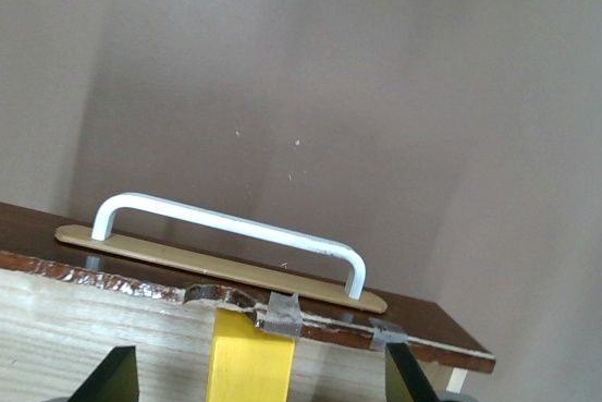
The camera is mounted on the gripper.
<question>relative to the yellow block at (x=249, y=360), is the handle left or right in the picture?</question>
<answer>left</answer>
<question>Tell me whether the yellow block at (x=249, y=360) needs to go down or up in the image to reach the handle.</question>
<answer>up</answer>
